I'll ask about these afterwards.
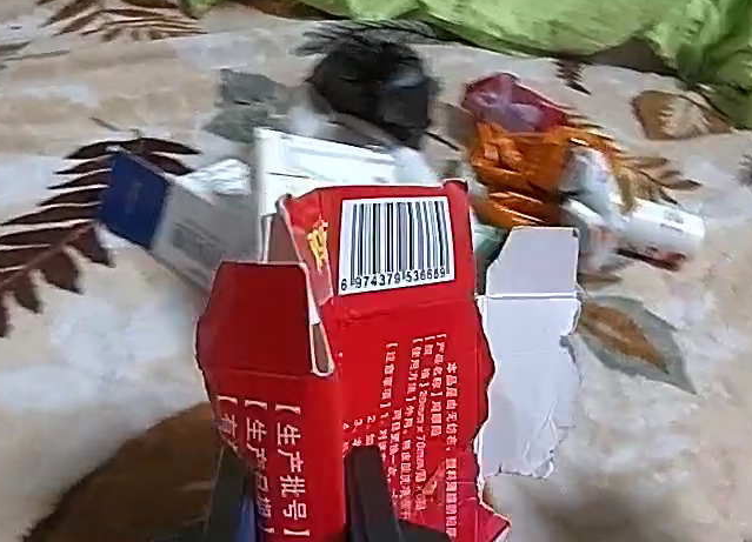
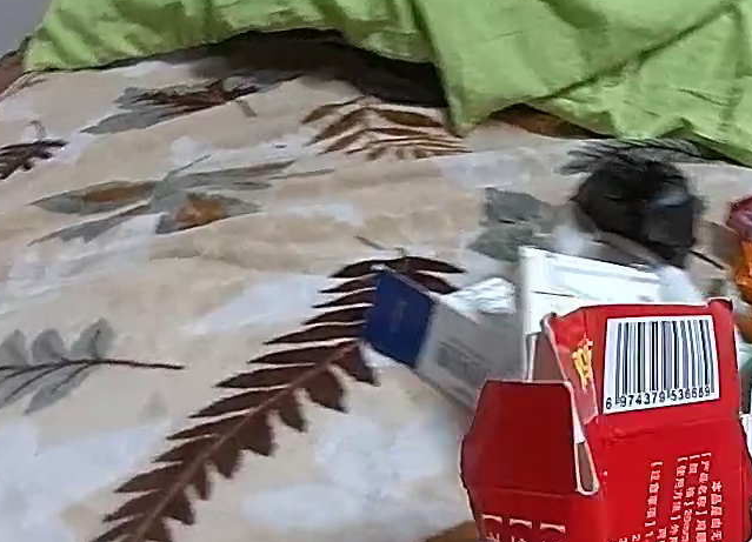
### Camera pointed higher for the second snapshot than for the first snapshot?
yes

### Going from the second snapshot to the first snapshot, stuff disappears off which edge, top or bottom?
top

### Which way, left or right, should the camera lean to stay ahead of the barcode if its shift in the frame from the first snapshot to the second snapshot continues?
right

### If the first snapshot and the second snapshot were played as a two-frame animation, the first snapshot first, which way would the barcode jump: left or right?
right

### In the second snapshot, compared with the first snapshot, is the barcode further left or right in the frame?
right

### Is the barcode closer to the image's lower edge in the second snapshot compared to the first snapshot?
yes

